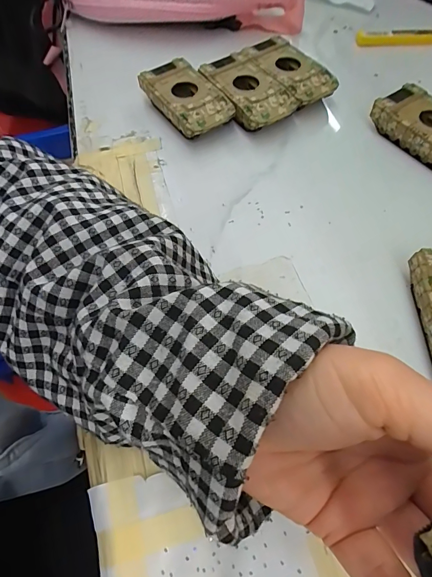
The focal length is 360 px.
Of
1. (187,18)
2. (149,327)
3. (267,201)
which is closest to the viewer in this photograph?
(149,327)

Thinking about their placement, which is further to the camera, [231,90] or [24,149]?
[231,90]

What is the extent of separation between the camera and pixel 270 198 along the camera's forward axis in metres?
0.291

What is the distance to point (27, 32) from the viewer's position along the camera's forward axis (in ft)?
1.639

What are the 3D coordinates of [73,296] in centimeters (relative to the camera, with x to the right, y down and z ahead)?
(-6.6, 0.4, 16.6)

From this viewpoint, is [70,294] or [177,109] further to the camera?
[177,109]

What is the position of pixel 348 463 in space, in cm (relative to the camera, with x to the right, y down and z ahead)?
(5.3, 7.0, 14.2)

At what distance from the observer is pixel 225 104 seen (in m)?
0.313

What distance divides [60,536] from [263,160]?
1.332ft

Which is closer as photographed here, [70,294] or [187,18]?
[70,294]

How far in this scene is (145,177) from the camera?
30.4 cm

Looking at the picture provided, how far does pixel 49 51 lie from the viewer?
54.8 cm

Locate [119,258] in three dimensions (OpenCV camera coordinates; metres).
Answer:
(-0.043, -0.013, 0.158)

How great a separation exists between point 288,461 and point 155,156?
26.8cm

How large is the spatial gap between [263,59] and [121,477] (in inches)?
14.68

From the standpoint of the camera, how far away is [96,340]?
0.137 metres

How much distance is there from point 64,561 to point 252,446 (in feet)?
1.204

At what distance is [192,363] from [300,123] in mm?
294

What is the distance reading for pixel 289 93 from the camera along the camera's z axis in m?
0.320

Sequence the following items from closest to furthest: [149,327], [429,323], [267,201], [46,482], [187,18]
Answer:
[149,327] < [429,323] < [267,201] < [46,482] < [187,18]

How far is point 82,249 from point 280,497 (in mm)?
144

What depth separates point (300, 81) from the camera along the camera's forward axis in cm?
32.7

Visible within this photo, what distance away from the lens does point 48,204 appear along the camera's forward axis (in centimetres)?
18.6
